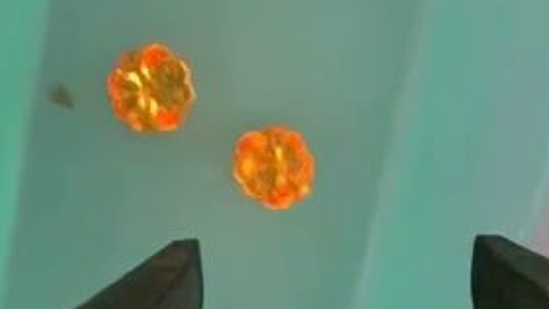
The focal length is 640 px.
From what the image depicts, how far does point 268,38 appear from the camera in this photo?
0.612 ft

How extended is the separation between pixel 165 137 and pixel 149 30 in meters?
0.031

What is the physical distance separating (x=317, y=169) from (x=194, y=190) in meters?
0.038

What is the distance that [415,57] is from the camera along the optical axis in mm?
198

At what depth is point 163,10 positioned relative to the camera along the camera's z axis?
178 millimetres

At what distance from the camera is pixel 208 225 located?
0.190 meters

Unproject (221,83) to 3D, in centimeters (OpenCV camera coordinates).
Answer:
(-1.5, -2.1, 18.5)

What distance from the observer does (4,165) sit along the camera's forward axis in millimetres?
173

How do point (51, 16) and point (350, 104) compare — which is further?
point (350, 104)

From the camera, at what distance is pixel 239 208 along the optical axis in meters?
0.191

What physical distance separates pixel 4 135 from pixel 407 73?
0.119m

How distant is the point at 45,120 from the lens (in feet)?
0.572

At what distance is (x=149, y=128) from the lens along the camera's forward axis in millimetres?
171

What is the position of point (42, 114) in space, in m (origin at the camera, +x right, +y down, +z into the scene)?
(-0.064, -0.011, 0.174)

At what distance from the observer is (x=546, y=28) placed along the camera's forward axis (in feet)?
0.495

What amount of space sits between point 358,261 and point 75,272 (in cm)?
8.7

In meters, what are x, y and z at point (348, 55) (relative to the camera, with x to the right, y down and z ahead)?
(0.022, -0.030, 0.193)

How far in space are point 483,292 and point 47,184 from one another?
12.4cm

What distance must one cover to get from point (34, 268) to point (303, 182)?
0.080m
